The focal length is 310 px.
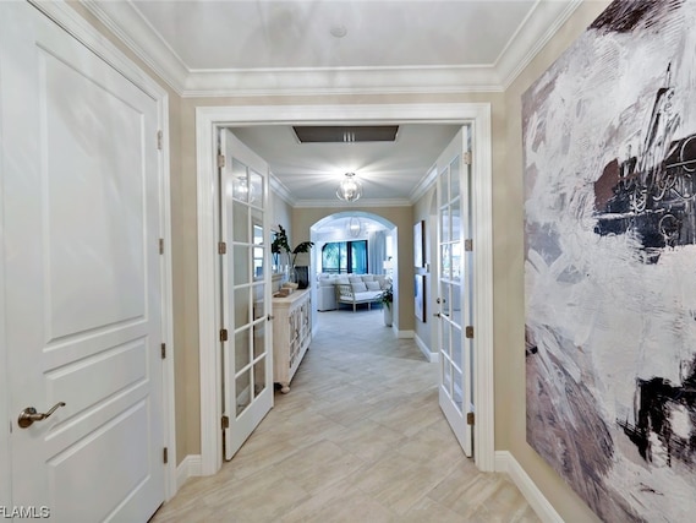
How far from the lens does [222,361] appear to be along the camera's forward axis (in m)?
2.12

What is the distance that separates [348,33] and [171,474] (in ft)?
8.59

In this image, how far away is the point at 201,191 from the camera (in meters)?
2.02

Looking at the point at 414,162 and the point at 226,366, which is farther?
the point at 414,162

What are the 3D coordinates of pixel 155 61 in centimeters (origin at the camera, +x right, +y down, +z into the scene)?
(-105, -109, 174)

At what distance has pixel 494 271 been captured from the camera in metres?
1.92

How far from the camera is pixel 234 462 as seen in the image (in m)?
2.13

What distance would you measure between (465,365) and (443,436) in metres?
0.71

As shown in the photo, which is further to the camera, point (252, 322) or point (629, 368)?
point (252, 322)

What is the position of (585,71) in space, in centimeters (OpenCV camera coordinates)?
(94, -75, 119)

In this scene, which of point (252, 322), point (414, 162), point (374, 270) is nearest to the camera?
point (252, 322)

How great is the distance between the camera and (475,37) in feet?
5.31

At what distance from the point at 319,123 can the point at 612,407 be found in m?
2.05

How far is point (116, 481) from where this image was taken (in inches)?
57.6

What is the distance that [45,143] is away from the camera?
1.16 meters

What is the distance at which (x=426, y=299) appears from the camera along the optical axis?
4438mm

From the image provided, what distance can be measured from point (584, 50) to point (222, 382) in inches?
102

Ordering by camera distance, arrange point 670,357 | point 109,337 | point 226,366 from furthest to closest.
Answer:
1. point 226,366
2. point 109,337
3. point 670,357

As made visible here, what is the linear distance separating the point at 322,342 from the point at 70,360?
4222 millimetres

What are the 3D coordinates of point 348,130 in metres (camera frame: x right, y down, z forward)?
(0.01, -1.10, 2.60)

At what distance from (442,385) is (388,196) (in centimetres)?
336

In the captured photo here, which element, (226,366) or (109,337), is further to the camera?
(226,366)

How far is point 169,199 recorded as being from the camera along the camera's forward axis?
6.04 feet
